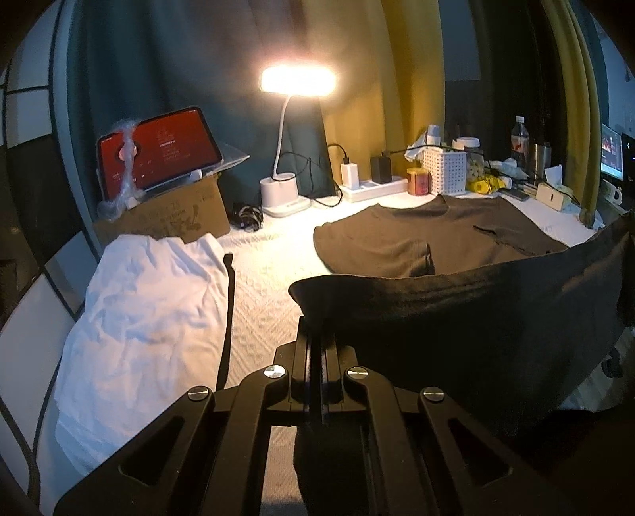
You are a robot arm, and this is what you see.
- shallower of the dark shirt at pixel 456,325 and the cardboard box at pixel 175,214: the dark shirt
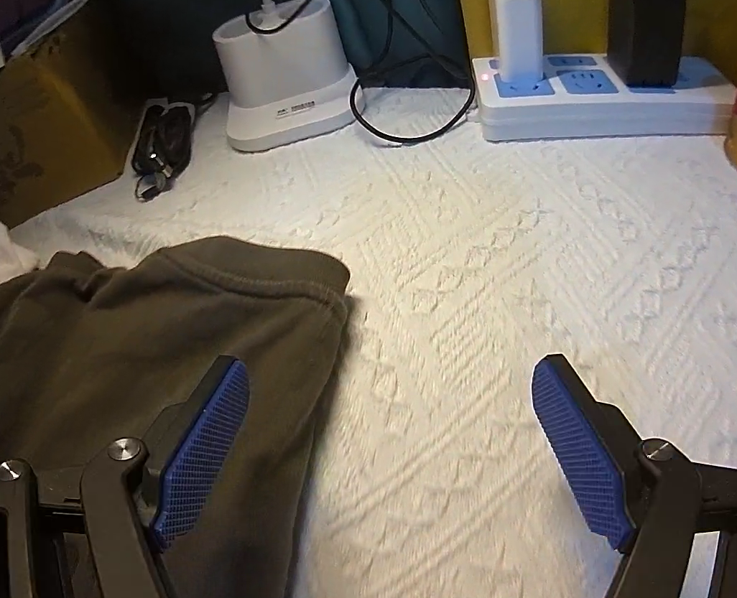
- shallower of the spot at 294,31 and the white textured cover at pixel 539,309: the white textured cover at pixel 539,309
